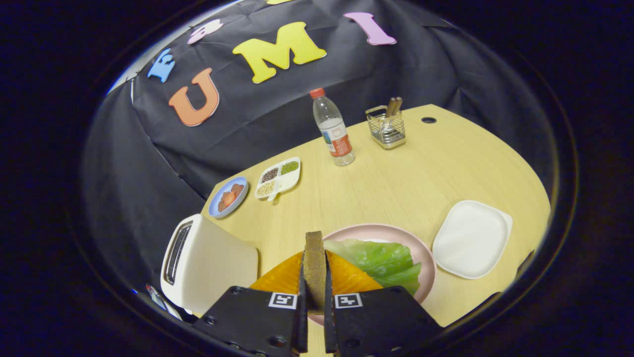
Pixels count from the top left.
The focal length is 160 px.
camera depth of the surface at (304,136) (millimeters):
717
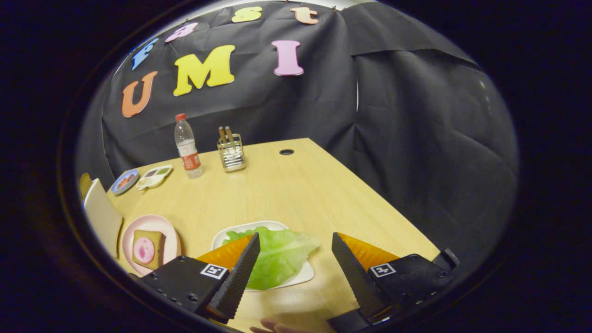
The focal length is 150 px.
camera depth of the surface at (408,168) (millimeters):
565
